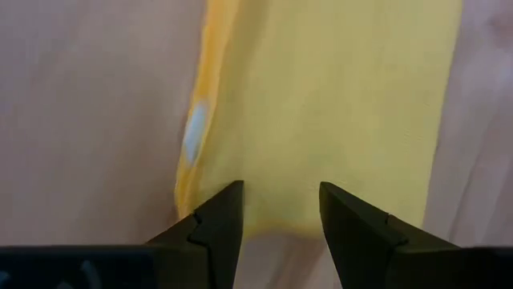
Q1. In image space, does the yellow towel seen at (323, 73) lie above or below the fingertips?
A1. above

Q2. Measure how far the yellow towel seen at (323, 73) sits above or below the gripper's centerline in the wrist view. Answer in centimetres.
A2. 4.6 up

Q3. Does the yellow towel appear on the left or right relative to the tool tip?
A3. right

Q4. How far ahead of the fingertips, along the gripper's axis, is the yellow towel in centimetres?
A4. 3.4

